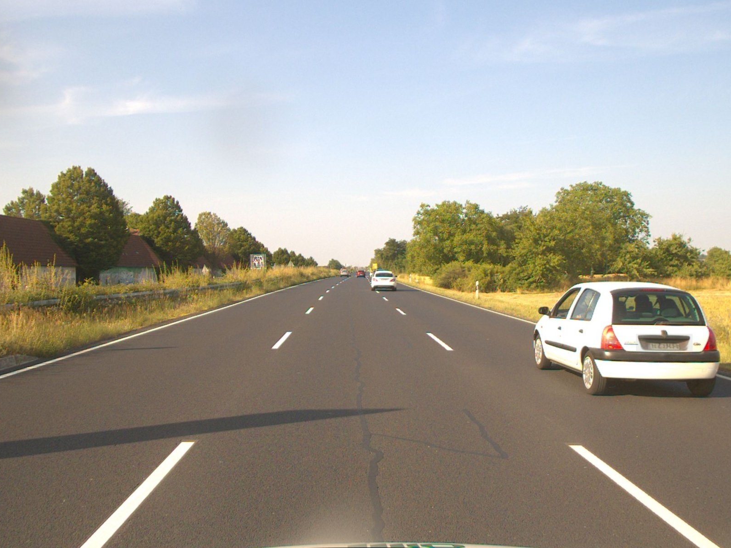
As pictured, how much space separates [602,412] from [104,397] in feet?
19.5

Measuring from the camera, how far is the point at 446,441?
677 cm

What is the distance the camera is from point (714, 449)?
6.51m

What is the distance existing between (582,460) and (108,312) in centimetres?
1765

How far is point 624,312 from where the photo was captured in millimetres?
8735

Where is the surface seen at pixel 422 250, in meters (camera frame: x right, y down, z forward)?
(5.98, -2.42, 77.64)

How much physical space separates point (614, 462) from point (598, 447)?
498mm

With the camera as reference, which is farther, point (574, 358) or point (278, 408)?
point (574, 358)

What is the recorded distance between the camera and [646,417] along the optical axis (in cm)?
801

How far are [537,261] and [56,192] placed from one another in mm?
45643

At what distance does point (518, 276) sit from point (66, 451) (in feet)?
207

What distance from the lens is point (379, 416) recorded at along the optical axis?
7939mm

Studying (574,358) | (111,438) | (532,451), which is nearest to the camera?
(532,451)

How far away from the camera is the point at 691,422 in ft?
25.6

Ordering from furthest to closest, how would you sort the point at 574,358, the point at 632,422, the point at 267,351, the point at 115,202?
the point at 115,202 > the point at 267,351 > the point at 574,358 > the point at 632,422

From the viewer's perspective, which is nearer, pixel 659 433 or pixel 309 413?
pixel 659 433

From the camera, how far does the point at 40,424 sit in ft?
24.2

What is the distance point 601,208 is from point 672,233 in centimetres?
1043

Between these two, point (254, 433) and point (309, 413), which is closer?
point (254, 433)

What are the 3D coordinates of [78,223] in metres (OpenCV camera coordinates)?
(-26.87, -4.45, 69.01)

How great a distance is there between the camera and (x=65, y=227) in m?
69.1

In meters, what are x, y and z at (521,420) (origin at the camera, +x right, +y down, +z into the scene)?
(1.62, 1.45, 7.65)

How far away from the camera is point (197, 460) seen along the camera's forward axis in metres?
5.98
